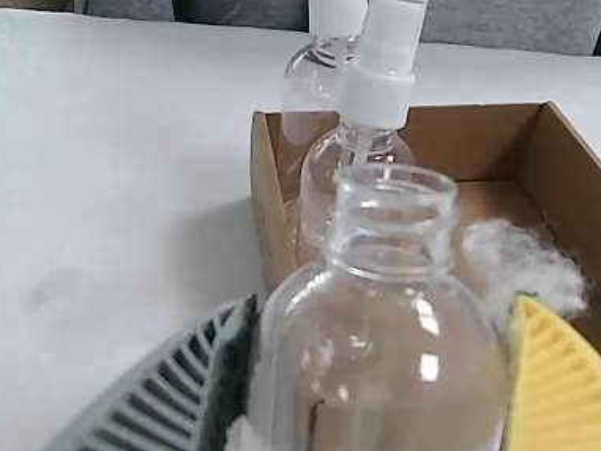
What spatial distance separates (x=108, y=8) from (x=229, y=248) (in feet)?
0.83

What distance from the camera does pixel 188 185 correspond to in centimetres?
36.8

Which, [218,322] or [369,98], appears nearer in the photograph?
[218,322]

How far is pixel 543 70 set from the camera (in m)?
0.48

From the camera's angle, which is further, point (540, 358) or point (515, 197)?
point (515, 197)

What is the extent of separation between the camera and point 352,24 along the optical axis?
0.27 m

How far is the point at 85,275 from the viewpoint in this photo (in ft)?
1.05

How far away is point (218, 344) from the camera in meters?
0.11

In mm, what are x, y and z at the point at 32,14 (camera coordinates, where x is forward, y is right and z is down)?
(483, -182, -143)

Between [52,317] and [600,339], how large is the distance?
22.9 cm

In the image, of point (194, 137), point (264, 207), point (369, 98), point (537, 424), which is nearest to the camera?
point (537, 424)

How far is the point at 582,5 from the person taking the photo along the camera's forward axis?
1.525ft

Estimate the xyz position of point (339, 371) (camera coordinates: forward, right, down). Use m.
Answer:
(0.105, 0.006, 0.021)

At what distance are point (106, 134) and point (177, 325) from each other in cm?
13.9

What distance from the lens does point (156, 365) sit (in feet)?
0.34

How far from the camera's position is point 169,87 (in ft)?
1.42

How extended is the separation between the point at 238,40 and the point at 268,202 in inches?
8.58
